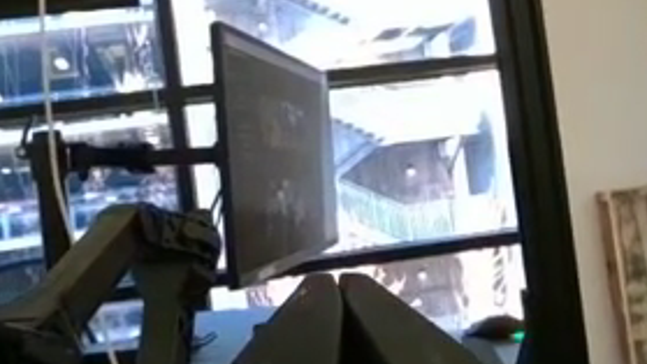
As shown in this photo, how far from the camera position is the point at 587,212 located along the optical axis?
337.7cm

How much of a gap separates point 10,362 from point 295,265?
0.850m

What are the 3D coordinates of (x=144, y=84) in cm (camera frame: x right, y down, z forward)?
(-82.4, -44.7, 338.6)

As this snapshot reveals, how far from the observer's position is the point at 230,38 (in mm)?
1035

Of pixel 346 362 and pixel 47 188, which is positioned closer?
pixel 346 362

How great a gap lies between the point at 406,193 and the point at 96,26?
5.425 feet

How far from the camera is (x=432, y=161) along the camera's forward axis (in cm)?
368.7

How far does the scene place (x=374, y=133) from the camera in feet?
11.905

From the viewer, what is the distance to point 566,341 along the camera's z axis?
65.3cm

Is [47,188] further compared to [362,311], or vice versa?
[47,188]

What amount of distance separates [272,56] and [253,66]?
0.290ft

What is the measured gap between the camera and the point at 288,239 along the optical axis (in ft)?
4.094

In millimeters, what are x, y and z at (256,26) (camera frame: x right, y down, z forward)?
(-320, -724, 3479)

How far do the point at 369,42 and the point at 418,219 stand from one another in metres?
0.874

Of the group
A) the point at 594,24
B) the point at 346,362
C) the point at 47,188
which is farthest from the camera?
the point at 594,24

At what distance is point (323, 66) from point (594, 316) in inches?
64.82

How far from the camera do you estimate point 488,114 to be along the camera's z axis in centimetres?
374.2

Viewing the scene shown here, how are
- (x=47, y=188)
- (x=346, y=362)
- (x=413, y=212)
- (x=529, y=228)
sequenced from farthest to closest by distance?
(x=413, y=212)
(x=47, y=188)
(x=529, y=228)
(x=346, y=362)

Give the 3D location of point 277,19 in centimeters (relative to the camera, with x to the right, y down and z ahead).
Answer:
(-22.4, -75.7, 349.2)

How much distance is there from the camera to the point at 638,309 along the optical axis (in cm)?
343.4

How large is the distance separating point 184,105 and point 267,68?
2.290 meters

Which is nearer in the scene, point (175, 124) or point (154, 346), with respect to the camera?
point (154, 346)

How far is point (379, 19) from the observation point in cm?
356.2
